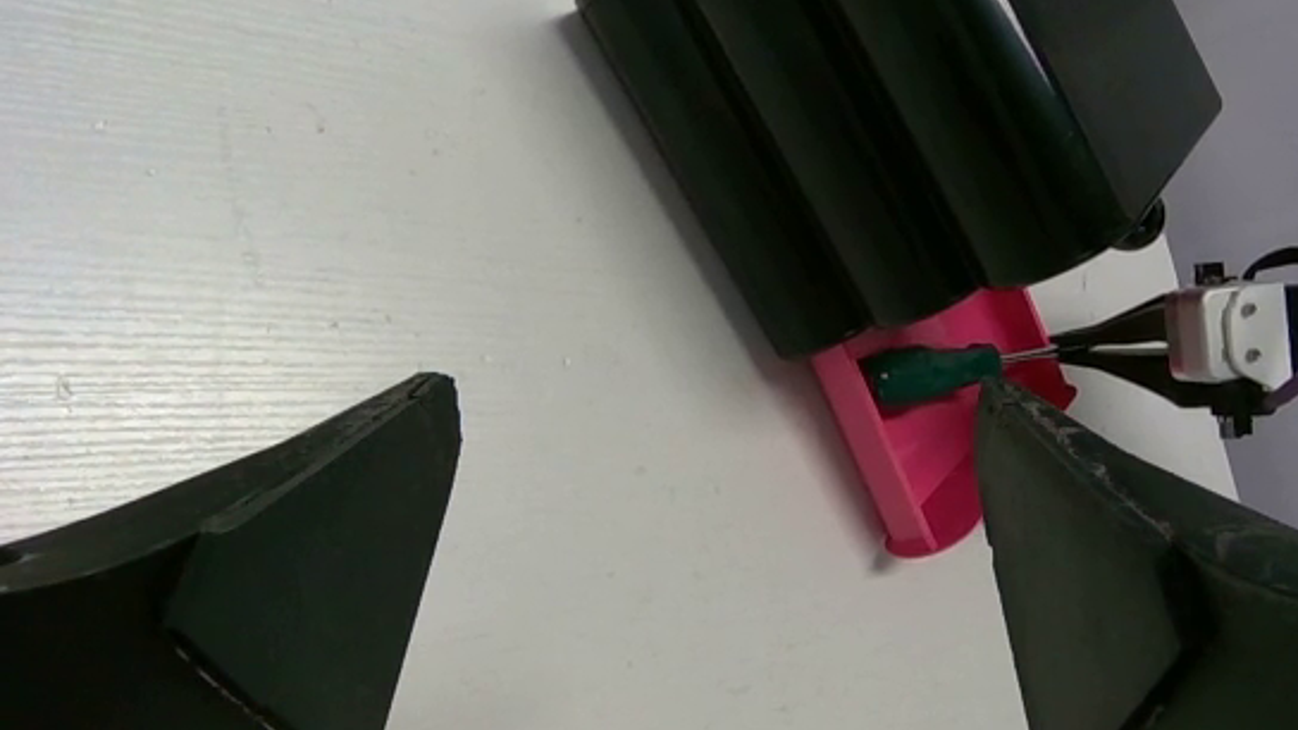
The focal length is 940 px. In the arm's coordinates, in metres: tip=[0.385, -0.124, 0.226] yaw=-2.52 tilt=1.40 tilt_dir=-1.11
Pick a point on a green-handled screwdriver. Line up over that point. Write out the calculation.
Green-handled screwdriver: at (910, 375)
Going straight down, the gripper lands at: (292, 562)
Offset right in the picture ≈ 0.256 m
Offset up in the picture ≈ 0.115 m
Picture right, in the arm's axes = (cos(yaw), sin(yaw)) = (cos(-2.52), sin(-2.52)) = (-0.813, -0.582)
Picture up, in the arm's axes = (-sin(yaw), cos(yaw)) = (0.582, -0.813)
Move = offset right × picture right + offset up × picture up = 0.256 × (-0.813, -0.582) + 0.115 × (0.582, -0.813) = (-0.141, -0.242) m
Target = tip + move = (0.385, -0.124) + (-0.141, -0.242) = (0.244, -0.366) m
Distance to move = √((-0.141)² + (-0.242)²) = 0.280 m
Lined up before moving (within 0.02 m)? 0.280 ≥ 0.02, so no
